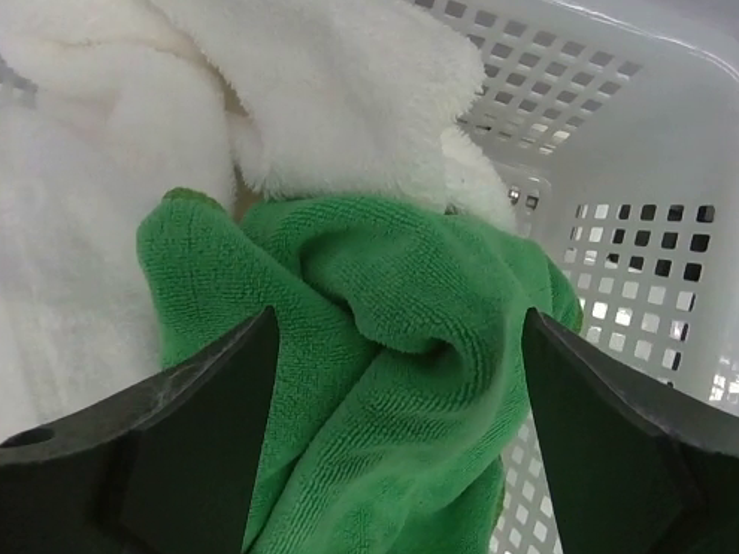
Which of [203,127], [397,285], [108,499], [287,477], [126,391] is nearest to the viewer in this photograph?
[108,499]

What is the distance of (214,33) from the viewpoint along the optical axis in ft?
0.604

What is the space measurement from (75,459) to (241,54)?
5.87 inches

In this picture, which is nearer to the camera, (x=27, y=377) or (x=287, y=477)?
(x=287, y=477)

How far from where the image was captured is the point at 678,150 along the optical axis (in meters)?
0.195

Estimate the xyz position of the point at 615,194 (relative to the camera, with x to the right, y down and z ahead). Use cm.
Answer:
(9.8, -3.3, 22.6)

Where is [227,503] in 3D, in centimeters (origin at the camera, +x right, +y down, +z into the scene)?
(-2.7, 4.3, 11.4)

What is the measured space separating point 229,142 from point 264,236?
1.81 inches

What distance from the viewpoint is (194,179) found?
188 mm

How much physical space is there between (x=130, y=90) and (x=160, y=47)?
0.017 meters

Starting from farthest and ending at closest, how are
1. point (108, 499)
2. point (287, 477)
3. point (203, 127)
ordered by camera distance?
point (203, 127)
point (287, 477)
point (108, 499)

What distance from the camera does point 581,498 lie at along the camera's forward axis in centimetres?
10.3

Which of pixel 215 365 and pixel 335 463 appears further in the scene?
pixel 335 463

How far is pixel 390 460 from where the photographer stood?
160 mm

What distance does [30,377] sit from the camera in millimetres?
194

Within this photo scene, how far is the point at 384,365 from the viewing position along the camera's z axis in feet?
0.520

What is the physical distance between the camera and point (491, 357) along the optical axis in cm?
14.4

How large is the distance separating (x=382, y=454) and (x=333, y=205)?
0.069 m

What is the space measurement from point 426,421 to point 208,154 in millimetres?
109

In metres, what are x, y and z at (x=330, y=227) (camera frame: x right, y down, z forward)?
(-0.011, -0.014, 0.162)

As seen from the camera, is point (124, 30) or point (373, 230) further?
point (124, 30)

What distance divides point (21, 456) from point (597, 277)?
215 millimetres

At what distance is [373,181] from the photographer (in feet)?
0.551
